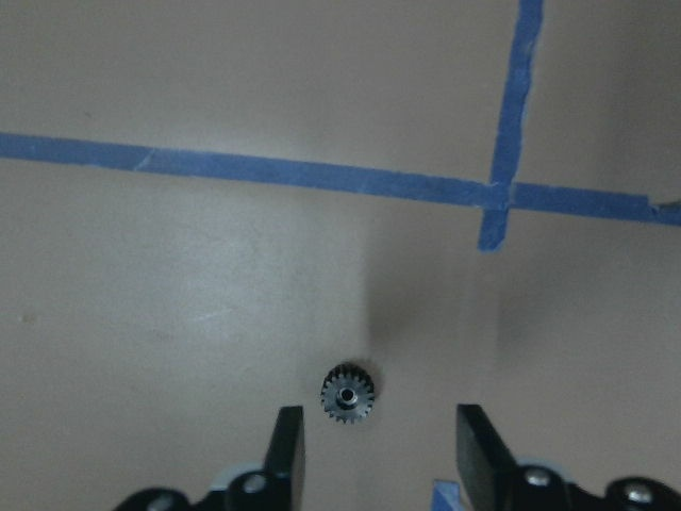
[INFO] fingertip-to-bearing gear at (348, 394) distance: 44 mm.
